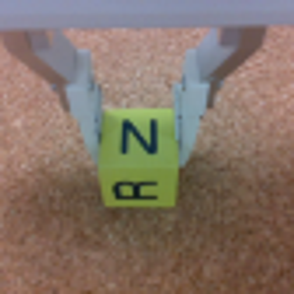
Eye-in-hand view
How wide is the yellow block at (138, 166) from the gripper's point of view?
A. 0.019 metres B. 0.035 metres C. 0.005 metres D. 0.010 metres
B
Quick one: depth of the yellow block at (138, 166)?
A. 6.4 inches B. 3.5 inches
A
